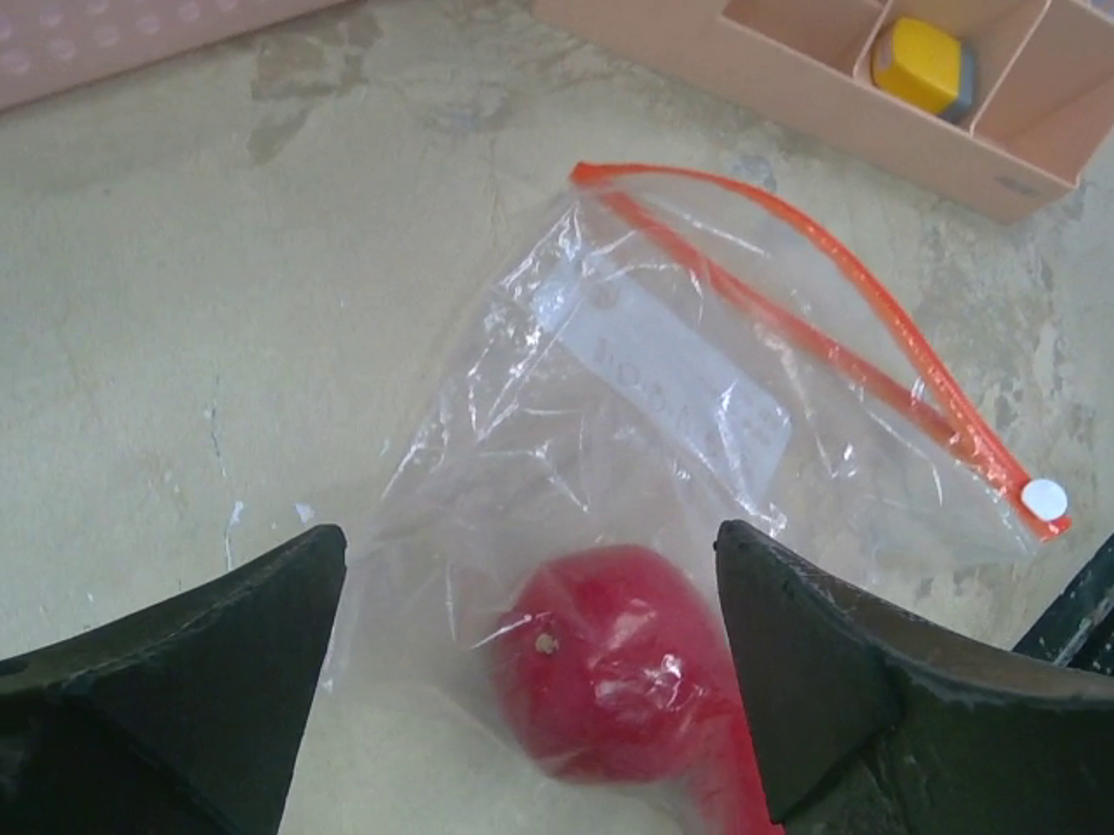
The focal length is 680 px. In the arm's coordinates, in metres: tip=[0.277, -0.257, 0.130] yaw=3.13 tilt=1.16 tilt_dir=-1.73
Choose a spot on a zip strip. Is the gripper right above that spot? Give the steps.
Zip strip: pixel (965, 435)
Spot straight below the gripper: (438, 578)
Error right in the image ≈ 0.191 m
Error up in the image ≈ 0.054 m
Image right, in the arm's axes = (cos(yaw), sin(yaw)) = (cos(3.13), sin(3.13)) = (-1.000, 0.012)
Image up, in the arm's axes = (-sin(yaw), cos(yaw)) = (-0.012, -1.000)
Move = error right × image right + error up × image up = 0.191 × (-1.000, 0.012) + 0.054 × (-0.012, -1.000) = (-0.192, -0.052) m
Target = tip + move = (0.277, -0.257) + (-0.192, -0.052) = (0.085, -0.309) m
Distance to move = √((-0.192)² + (-0.052)²) = 0.199 m
Lined up (within 0.02 m)? 0.199 ≥ 0.02, so no
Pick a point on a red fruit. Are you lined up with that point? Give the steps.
Red fruit: pixel (617, 688)
Spot straight below the gripper: (438, 578)
Error right in the image ≈ 0.040 m
Error up in the image ≈ -0.035 m
Image right, in the arm's axes = (cos(yaw), sin(yaw)) = (cos(3.13), sin(3.13)) = (-1.000, 0.012)
Image up, in the arm's axes = (-sin(yaw), cos(yaw)) = (-0.012, -1.000)
Move = error right × image right + error up × image up = 0.040 × (-1.000, 0.012) + (-0.035) × (-0.012, -1.000) = (-0.040, 0.035) m
Target = tip + move = (0.277, -0.257) + (-0.040, 0.035) = (0.237, -0.222) m
Distance to move = √((-0.040)² + 0.035²) = 0.053 m
Lined up (within 0.02 m)? 0.053 ≥ 0.02, so no
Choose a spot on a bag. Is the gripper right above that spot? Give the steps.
Bag: pixel (686, 364)
Spot straight below the gripper: (438, 578)
Error right in the image ≈ 0.108 m
Error up in the image ≈ 0.099 m
Image right, in the arm's axes = (cos(yaw), sin(yaw)) = (cos(3.13), sin(3.13)) = (-1.000, 0.012)
Image up, in the arm's axes = (-sin(yaw), cos(yaw)) = (-0.012, -1.000)
Move = error right × image right + error up × image up = 0.108 × (-1.000, 0.012) + 0.099 × (-0.012, -1.000) = (-0.109, -0.098) m
Target = tip + move = (0.277, -0.257) + (-0.109, -0.098) = (0.168, -0.355) m
Distance to move = √((-0.109)² + (-0.098)²) = 0.147 m
Lined up (within 0.02 m)? 0.147 ≥ 0.02, so no
